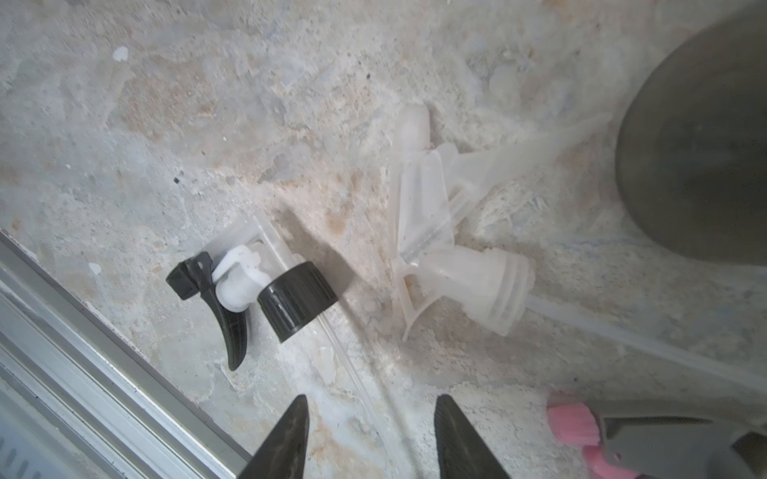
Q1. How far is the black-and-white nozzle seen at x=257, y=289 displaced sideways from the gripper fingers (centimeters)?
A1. left: 5.5 cm

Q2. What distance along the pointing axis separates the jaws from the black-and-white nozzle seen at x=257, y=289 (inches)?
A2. 1.7 in

